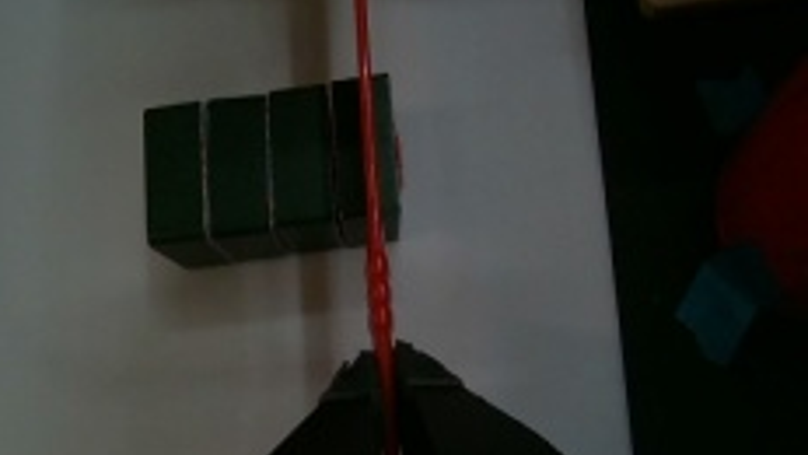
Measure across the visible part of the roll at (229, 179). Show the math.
Actual span: about 2.0 cm
Edges: (205, 182), (272, 175)
Span in pixels = sqrt((272 - 205)^2 + (182 - 175)^2) = 67 px
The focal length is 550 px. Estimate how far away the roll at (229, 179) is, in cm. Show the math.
Distance = focal length * actual span / span in pixels = 550 * 2.0 / 67 = 16.4 cm
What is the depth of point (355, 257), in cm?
19.0
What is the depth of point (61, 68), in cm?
19.9
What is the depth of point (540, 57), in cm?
19.3
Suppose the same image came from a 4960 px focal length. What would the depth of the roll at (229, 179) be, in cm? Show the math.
Distance = focal length * actual span / span in pixels = 4960 * 2.0 / 67 = 148.1 cm
